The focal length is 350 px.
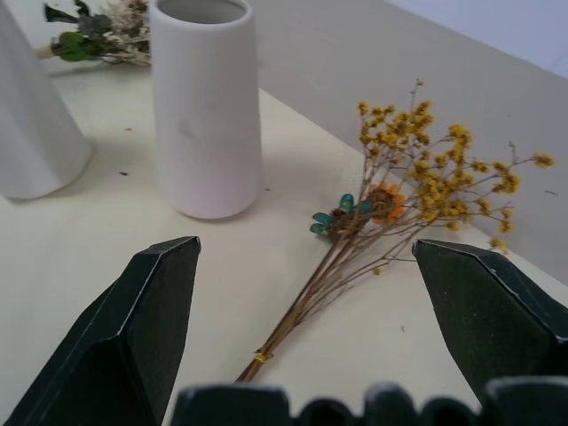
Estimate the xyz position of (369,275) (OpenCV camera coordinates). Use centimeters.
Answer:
(6.6, 4.7, 26.0)

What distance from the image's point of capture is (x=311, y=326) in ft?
0.750

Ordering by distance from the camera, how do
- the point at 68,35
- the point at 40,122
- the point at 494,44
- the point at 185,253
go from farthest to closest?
the point at 494,44 → the point at 68,35 → the point at 40,122 → the point at 185,253

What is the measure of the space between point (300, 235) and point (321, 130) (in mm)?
146

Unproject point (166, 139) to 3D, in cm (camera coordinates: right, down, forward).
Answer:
(-7.1, -4.6, 22.0)

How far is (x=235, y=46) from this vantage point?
7.37 inches

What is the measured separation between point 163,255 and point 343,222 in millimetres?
180

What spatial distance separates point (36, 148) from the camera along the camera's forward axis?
9.39 inches

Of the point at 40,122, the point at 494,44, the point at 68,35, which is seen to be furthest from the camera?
the point at 494,44

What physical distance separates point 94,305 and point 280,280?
191 millimetres

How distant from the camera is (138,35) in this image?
356 mm

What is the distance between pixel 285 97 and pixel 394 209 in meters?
0.215

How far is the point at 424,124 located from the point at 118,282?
0.241 m

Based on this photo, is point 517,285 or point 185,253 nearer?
point 517,285

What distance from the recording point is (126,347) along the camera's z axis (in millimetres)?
59

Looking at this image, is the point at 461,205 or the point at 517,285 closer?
the point at 517,285

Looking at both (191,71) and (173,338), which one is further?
(191,71)

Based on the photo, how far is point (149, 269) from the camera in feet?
0.236

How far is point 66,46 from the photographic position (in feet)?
1.159

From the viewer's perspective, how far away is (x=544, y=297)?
0.065 meters

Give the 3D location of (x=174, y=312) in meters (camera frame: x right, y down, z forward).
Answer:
(-0.024, 0.023, 0.080)

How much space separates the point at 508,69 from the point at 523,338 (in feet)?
2.059

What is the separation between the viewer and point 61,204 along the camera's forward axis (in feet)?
0.871
